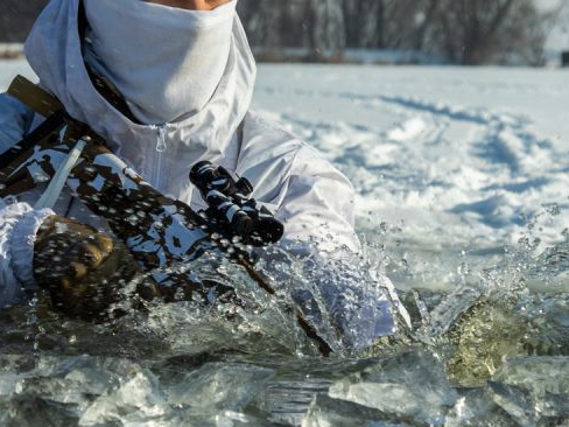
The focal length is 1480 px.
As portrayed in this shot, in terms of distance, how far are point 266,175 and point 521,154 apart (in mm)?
5476

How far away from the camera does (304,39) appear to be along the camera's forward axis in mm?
40655

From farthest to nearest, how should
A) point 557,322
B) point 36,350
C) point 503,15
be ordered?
point 503,15 > point 557,322 > point 36,350

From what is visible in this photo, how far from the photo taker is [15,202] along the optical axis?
10.5 ft

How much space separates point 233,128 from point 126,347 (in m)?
0.62

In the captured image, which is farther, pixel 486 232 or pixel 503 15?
pixel 503 15

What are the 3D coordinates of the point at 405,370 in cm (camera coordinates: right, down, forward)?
(21, 28, 264)

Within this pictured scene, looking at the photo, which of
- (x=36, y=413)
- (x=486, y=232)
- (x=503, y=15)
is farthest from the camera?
(x=503, y=15)

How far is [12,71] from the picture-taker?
15.7 metres

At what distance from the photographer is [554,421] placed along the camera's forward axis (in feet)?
8.45

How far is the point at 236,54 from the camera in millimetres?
3447

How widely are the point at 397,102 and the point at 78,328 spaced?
31.6 feet

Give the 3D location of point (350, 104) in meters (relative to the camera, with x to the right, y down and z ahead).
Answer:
(0.54, -0.90, 12.23)

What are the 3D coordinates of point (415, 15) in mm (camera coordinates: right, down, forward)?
(3891, -5883, 44369)

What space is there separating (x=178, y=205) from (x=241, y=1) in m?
35.2

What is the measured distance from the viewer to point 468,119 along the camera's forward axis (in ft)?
36.2

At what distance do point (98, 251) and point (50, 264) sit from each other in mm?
101

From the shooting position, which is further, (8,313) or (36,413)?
(8,313)

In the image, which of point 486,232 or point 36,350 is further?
point 486,232

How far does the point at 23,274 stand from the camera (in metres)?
3.03

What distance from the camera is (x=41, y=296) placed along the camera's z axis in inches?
123

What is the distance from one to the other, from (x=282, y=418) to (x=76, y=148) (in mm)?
965

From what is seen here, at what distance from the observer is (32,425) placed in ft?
7.91
